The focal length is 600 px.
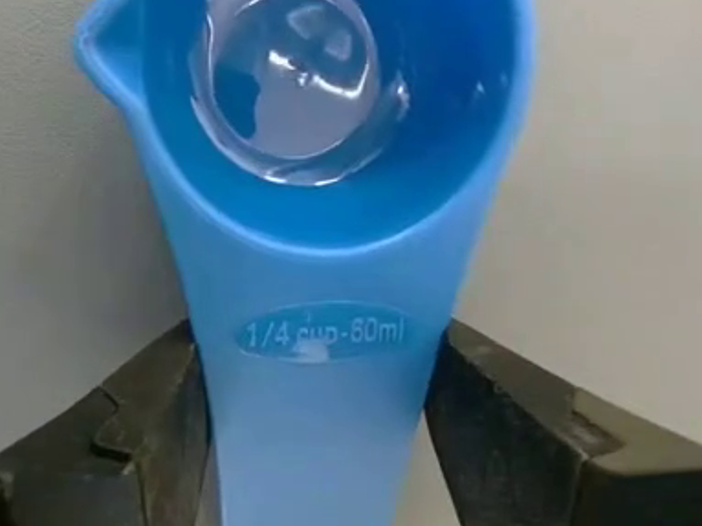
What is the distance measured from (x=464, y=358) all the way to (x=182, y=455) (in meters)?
0.042

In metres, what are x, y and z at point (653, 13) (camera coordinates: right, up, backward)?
(0.066, 0.055, -0.138)

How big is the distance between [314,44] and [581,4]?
0.212 ft

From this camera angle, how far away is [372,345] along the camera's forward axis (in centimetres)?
9.4

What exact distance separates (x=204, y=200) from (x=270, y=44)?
38 millimetres

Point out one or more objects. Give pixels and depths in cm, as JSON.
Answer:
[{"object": "blue cup", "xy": [307, 92], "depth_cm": 10.7}]

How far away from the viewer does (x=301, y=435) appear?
3.94 inches

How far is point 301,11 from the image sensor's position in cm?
10.3

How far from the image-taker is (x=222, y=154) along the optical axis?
0.101 metres

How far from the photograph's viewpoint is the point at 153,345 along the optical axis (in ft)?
0.283

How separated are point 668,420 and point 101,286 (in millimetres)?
130

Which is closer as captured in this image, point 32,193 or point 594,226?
point 32,193

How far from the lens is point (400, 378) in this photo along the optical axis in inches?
3.90

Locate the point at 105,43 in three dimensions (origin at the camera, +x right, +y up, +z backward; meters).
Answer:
(-0.031, 0.028, -0.072)

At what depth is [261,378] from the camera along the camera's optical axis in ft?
0.305

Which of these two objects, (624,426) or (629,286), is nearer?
(624,426)

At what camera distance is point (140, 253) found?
4.40 inches

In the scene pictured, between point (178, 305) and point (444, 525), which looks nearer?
point (178, 305)
